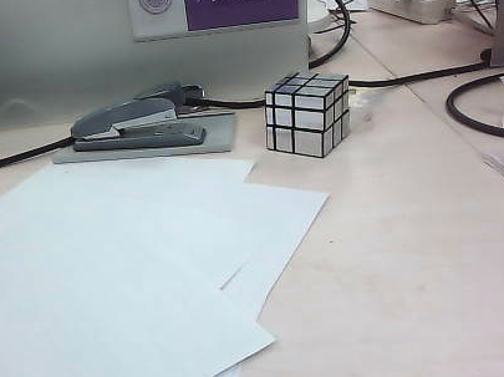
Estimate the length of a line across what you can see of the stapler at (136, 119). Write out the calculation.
Real size: about 5.0 cm
Edges: (135, 96), (139, 148)
Apparent size = sqrt((139 - 135)^2 + (148 - 96)^2) = 52 px
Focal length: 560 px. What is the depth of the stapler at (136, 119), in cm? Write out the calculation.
Distance = focal length * real size / apparent size = 560 * 5.0 / 52 = 53.8 cm
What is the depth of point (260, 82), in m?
0.643
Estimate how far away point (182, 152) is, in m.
0.545
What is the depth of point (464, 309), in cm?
31.9
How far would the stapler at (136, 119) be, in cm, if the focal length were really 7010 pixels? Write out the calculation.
Distance = focal length * real size / apparent size = 7010 * 5.0 / 52 = 674.0 cm
